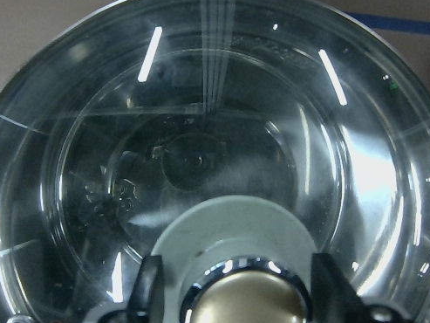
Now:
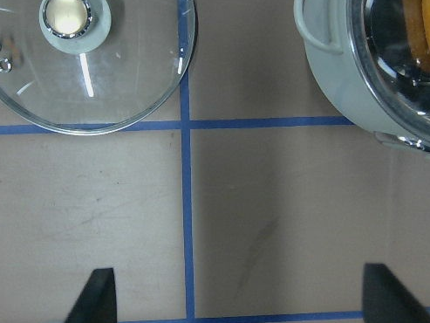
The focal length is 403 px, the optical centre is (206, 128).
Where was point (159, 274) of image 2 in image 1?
out of view
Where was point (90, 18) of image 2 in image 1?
out of view
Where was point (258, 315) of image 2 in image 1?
out of view
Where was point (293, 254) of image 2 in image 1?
out of view
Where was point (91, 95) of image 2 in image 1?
out of view
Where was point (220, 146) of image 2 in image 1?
out of view
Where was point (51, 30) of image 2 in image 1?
out of view
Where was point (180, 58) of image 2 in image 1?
out of view
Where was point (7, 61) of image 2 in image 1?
out of view
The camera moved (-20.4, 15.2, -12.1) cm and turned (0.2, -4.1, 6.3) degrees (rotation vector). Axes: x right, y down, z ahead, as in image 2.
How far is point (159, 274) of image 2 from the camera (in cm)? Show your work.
In image 1: out of view, so can't triangulate
Estimated depth ≈ 47.3 cm
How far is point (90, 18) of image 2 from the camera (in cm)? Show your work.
In image 1: out of view, so can't triangulate
Estimated depth ≈ 38.2 cm
